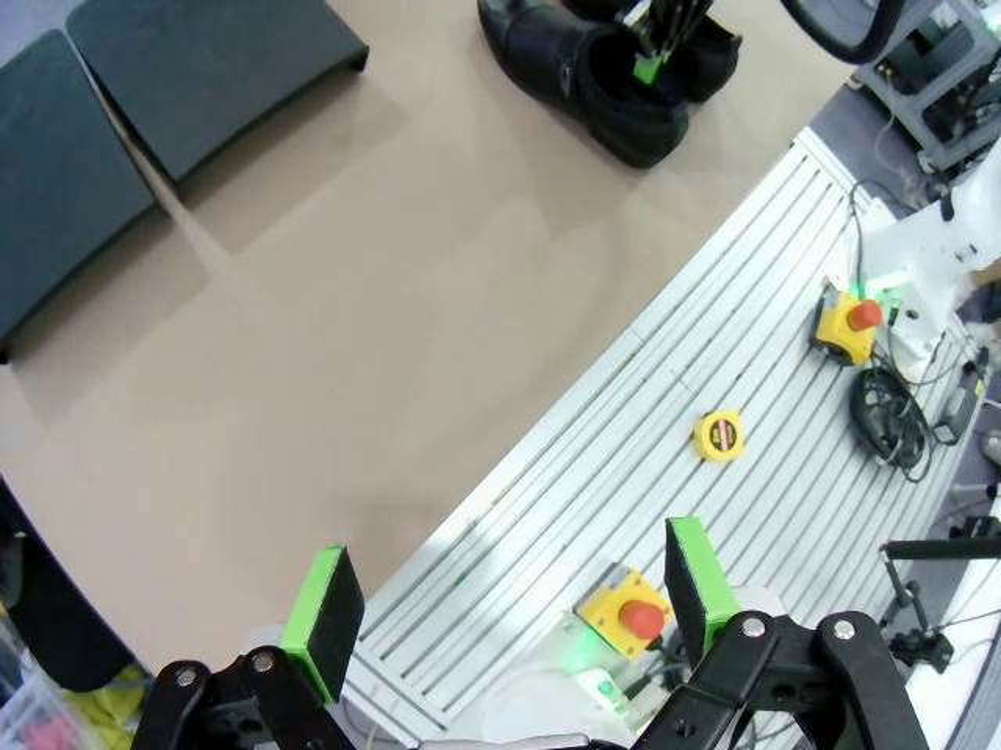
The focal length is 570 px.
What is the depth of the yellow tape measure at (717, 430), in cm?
68.4
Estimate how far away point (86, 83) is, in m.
0.356
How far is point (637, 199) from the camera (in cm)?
54.4
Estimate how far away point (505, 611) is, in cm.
58.9
